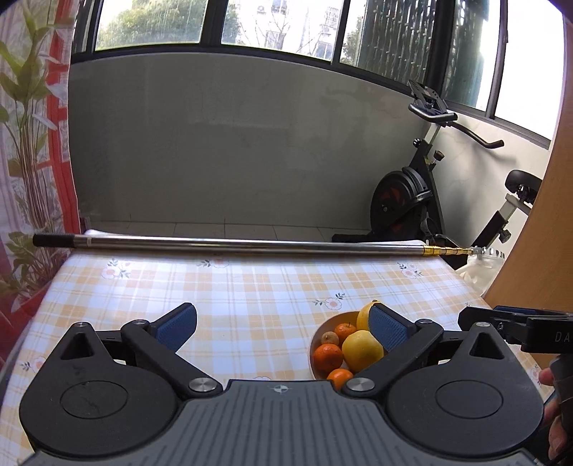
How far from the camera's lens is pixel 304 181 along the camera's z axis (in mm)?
1567

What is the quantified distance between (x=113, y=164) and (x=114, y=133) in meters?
0.18

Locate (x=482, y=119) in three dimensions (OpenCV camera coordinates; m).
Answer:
(1.102, -0.670, 1.043)

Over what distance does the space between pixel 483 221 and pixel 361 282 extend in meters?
1.05

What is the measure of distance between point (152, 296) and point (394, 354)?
1.357 ft

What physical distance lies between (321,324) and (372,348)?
0.289 ft

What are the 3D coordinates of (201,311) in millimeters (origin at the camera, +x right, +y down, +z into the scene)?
(-124, 108, 398)

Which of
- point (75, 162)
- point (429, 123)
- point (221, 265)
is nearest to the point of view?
point (221, 265)

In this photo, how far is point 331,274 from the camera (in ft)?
1.76

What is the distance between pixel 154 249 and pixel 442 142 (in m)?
1.61

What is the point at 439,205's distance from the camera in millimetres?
1114

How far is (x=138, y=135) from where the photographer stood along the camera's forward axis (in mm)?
1218

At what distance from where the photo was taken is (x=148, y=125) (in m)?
1.20

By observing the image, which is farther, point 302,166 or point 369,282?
point 302,166

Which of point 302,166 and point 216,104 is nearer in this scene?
point 216,104

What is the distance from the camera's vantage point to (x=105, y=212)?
138.6cm

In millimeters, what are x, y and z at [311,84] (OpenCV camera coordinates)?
(164, -848, 1261)

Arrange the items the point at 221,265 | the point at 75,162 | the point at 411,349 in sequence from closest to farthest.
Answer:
the point at 411,349 < the point at 221,265 < the point at 75,162

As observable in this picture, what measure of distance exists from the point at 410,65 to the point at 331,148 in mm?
940

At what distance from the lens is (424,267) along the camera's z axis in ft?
1.98

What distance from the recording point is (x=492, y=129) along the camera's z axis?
0.96 meters

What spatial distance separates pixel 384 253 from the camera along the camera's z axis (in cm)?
62.4

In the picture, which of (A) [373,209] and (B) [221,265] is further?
(A) [373,209]
